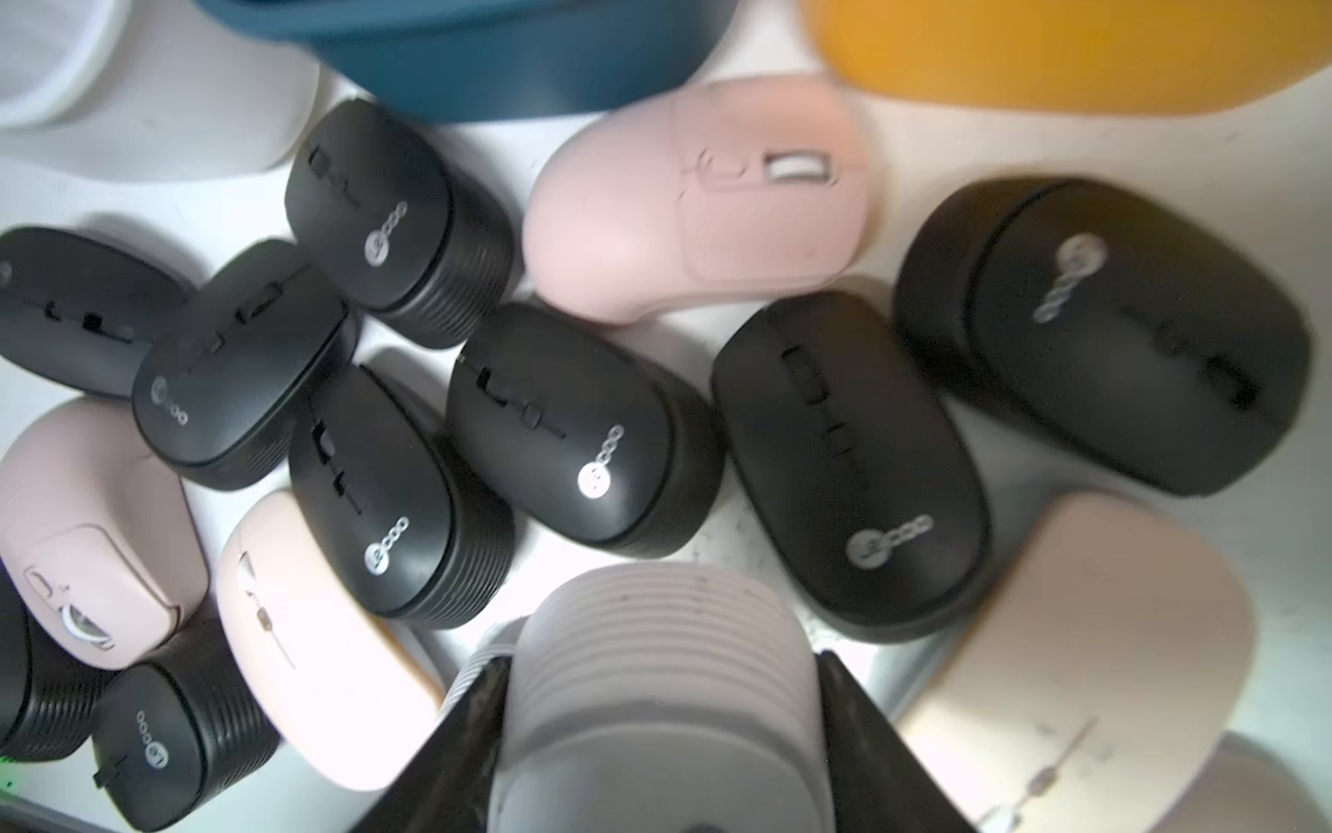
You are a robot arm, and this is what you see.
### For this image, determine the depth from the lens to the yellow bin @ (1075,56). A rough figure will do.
103 millimeters

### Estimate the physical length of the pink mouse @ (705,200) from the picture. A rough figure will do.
103 millimeters

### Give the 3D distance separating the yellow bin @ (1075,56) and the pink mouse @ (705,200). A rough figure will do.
86 millimeters

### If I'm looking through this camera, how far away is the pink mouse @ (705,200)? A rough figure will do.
125 millimeters

